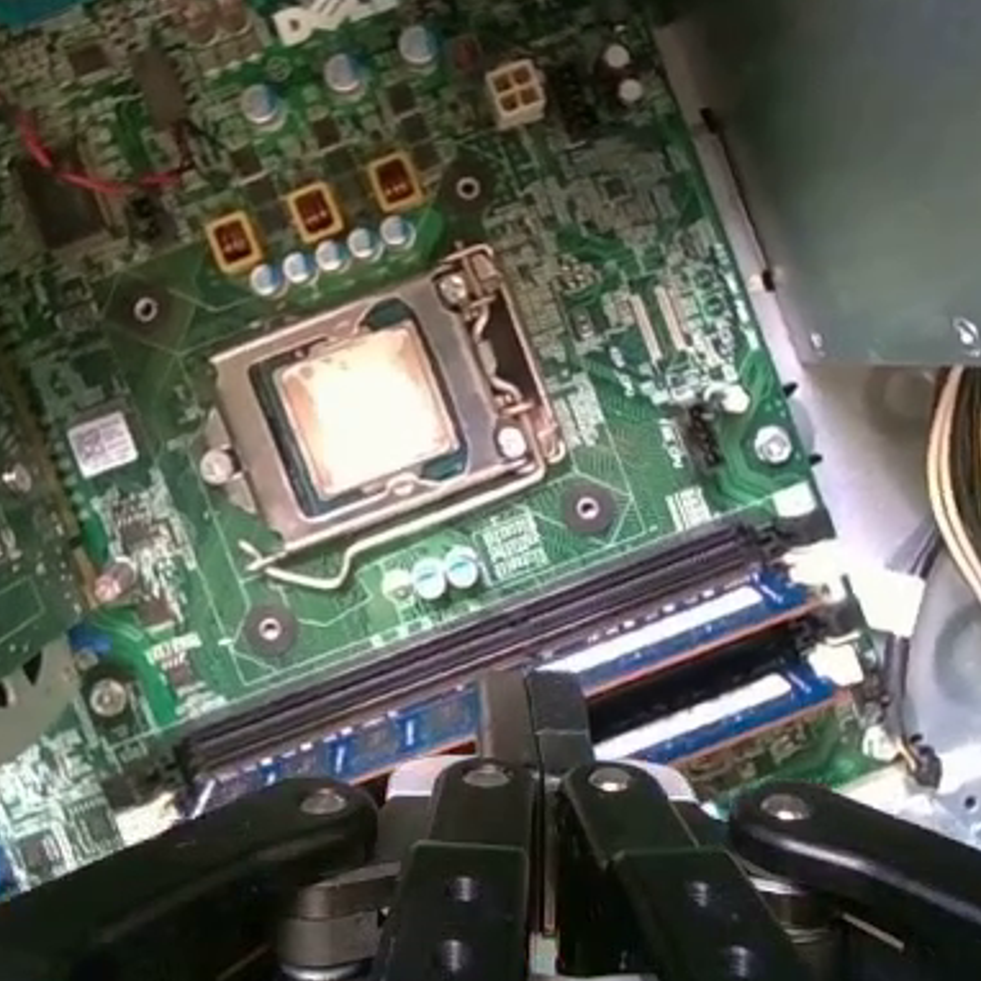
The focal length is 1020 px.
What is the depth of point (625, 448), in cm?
22.5
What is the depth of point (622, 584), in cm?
22.1
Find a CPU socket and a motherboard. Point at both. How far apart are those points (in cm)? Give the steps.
CPU socket: at (381, 414), depth ≈ 21.8 cm
Motherboard: at (263, 399), depth ≈ 21.9 cm
Gap across the image ≈ 2.6 cm
Depth gap = 21.9 - 21.8 = 0.1 cm
Total distance = √(gap across the image² + depth gap²) = √(2.6² + 0.1²) = 2.6 cm
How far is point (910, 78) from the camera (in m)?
0.15
